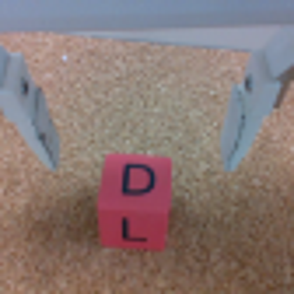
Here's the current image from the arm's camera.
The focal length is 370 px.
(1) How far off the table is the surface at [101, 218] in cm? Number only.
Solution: 2.6
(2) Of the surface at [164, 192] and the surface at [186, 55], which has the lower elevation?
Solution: surface at [186, 55]
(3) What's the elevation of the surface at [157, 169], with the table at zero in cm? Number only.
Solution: 3.8
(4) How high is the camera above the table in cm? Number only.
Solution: 17.6
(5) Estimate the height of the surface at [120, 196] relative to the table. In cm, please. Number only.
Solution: 3.7
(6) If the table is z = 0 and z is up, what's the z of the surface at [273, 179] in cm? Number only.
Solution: 0.0
